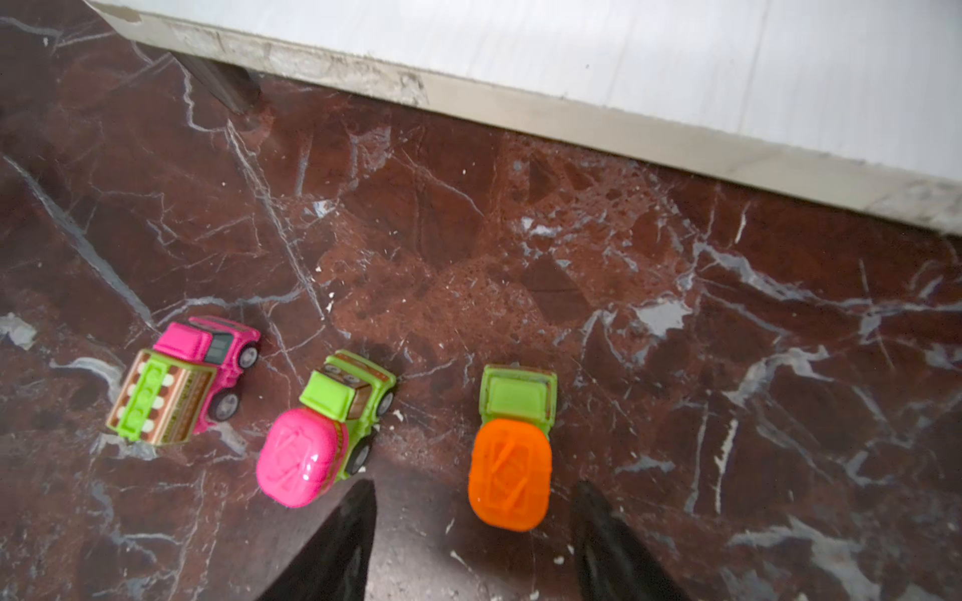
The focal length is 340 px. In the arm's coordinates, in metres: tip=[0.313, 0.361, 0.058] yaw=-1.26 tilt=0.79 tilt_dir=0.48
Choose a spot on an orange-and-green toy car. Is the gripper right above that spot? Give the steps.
Orange-and-green toy car: at (512, 447)
Where the gripper would land: (470, 489)
Error right in the image ≈ 0.013 m
Error up in the image ≈ 0.012 m
Image right, in the arm's axes = (cos(yaw), sin(yaw)) = (cos(-1.26), sin(-1.26)) = (0.306, -0.952)
Image up, in the arm's axes = (-sin(yaw), cos(yaw)) = (0.952, 0.306)
Move = error right × image right + error up × image up = 0.013 × (0.306, -0.952) + 0.012 × (0.952, 0.306) = (0.015, -0.009) m
New position = tip + move = (0.313, 0.361) + (0.015, -0.009) = (0.328, 0.352) m
Distance to move = √(0.015² + (-0.009)²) = 0.017 m
Lined up (within 0.02 m)? 0.017 < 0.02, so yes
